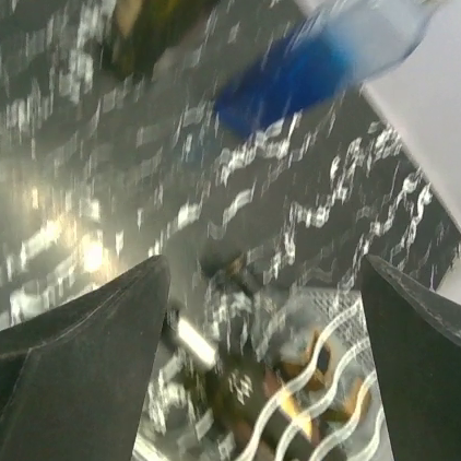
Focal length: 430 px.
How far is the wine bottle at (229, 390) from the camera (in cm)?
43.0
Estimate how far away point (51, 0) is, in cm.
43.7
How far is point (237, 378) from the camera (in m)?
0.435
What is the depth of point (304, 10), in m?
0.611
